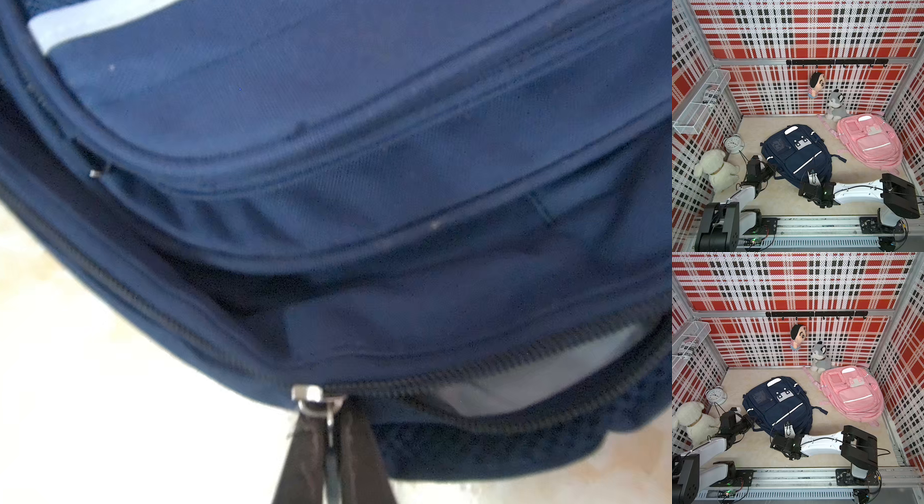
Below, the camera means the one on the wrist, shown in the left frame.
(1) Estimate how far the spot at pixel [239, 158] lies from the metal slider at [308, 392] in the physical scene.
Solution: 2.3 inches
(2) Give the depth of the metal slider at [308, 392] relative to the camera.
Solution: 3.5 inches
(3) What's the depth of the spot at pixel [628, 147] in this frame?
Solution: 3.9 inches
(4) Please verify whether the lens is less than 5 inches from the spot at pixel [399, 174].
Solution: yes
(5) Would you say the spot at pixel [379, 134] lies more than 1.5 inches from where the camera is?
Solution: yes
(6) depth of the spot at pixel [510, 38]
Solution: 3.2 inches
